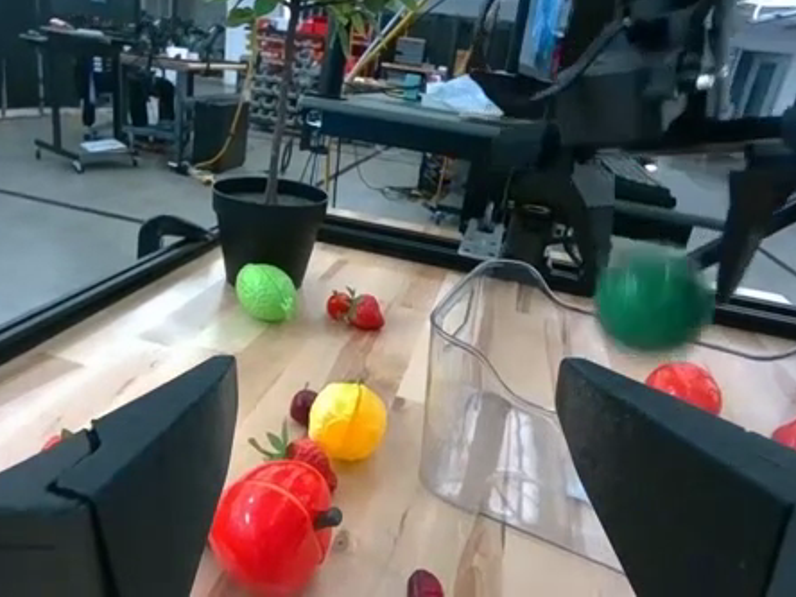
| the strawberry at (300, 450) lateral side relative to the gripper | left |
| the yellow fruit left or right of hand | left |
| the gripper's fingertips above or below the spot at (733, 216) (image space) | below |
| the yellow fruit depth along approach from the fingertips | 219 mm |
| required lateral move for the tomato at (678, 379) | right |
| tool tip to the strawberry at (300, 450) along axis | 174 mm |
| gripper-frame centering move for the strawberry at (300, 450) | left 37 mm, down 144 mm |
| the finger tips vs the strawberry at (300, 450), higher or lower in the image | higher |
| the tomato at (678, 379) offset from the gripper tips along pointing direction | 278 mm |
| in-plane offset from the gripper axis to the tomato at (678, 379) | right 232 mm, down 158 mm |
